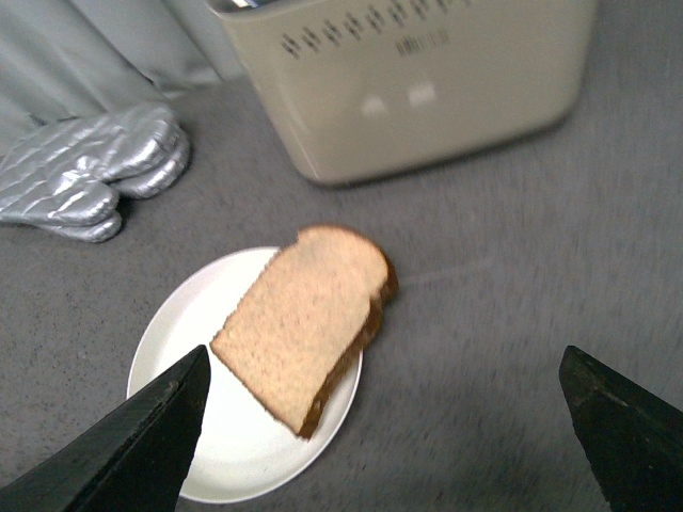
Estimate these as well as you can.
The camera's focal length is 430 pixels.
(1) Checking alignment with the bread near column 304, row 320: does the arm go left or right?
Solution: To center on the bread near column 304, row 320, the arm must translate left.
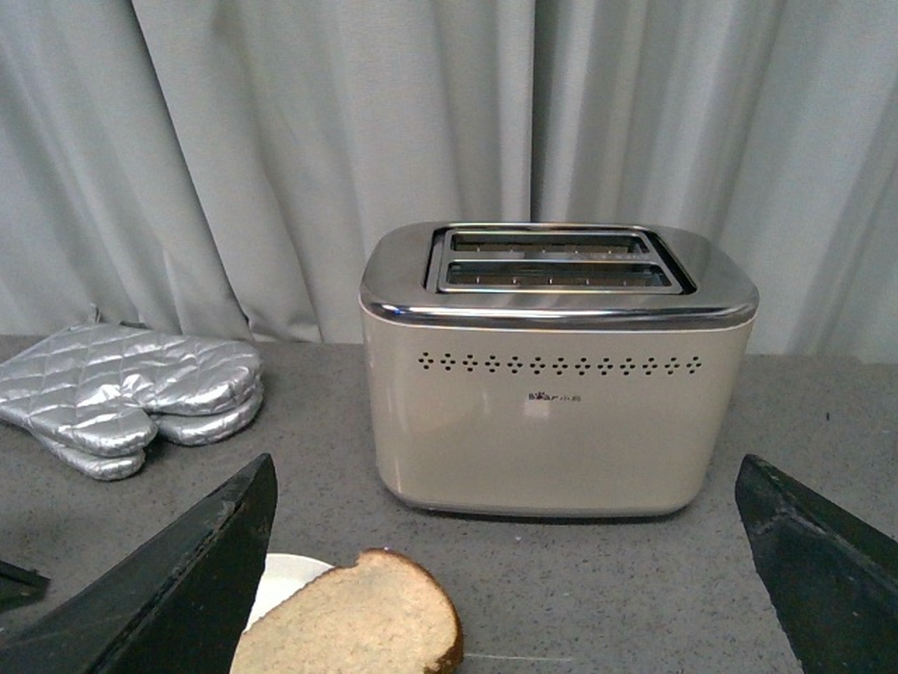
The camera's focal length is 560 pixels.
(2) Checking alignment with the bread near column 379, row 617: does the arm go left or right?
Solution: To center on the bread near column 379, row 617, the arm must translate left.
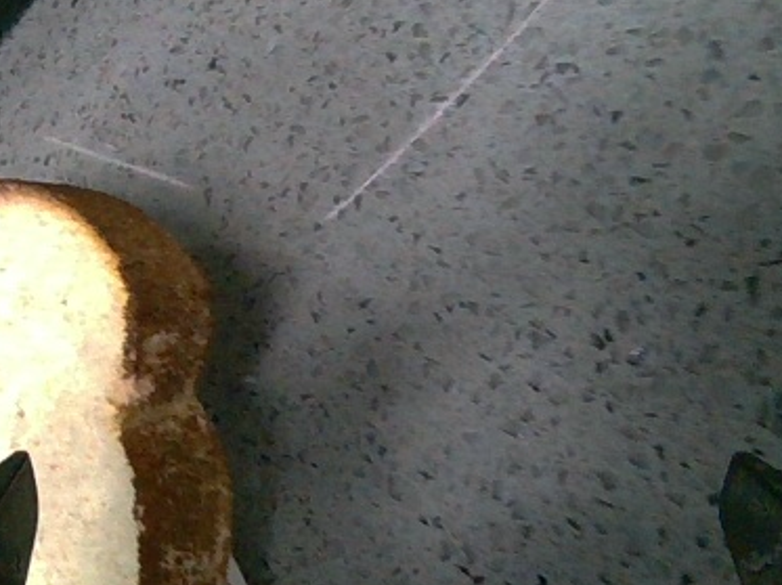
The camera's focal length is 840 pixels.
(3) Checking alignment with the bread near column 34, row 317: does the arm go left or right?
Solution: To center on the bread near column 34, row 317, the arm must translate left.
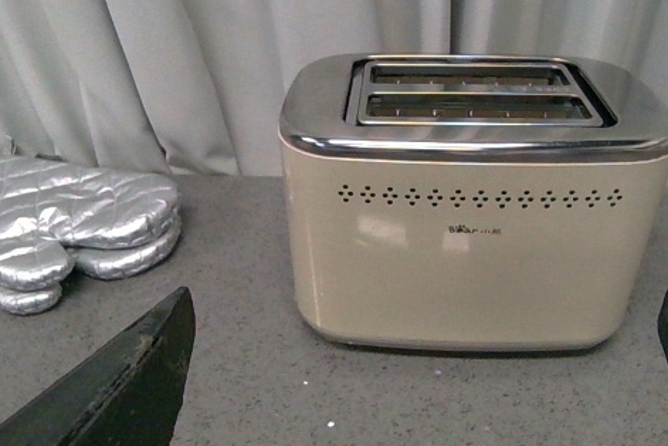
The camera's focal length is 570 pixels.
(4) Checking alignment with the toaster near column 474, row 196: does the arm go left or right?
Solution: To center on the toaster near column 474, row 196, the arm must translate right.
